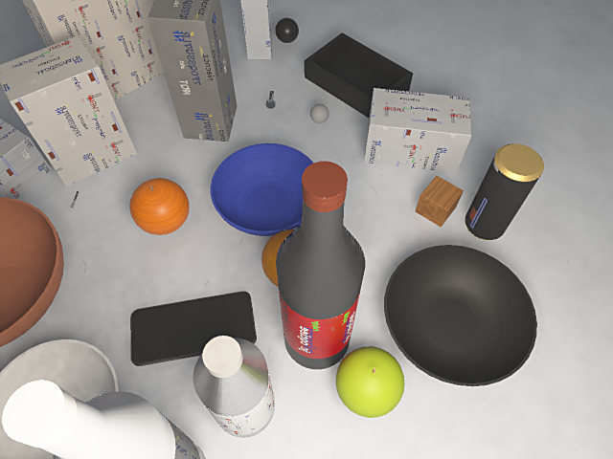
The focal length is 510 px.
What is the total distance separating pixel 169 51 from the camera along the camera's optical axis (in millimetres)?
614

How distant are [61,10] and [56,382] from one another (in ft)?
1.50

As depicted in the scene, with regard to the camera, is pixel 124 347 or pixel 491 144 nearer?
pixel 124 347

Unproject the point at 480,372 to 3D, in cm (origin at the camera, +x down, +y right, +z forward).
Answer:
(15.5, 18.8, 54.8)

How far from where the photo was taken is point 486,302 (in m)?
0.60

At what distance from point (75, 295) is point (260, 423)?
28.4cm

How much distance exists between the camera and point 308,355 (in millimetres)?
528

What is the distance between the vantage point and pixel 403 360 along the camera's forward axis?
0.57m

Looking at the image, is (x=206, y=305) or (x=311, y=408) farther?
(x=206, y=305)

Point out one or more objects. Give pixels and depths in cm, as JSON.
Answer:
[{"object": "cube", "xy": [439, 201], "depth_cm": 64.0}, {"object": "box", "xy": [67, 109], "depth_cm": 61.5}, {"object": "bottle", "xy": [235, 385], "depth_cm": 41.3}]

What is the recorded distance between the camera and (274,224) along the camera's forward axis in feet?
2.18

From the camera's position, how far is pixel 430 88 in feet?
2.64

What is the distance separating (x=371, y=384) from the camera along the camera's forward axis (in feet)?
1.63

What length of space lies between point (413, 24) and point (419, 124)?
0.32 meters

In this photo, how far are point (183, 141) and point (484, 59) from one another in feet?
1.67

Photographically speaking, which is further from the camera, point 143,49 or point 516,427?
point 143,49

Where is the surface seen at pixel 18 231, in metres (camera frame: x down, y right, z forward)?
(0.003, -0.359, 0.632)

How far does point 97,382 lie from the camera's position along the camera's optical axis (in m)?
0.55
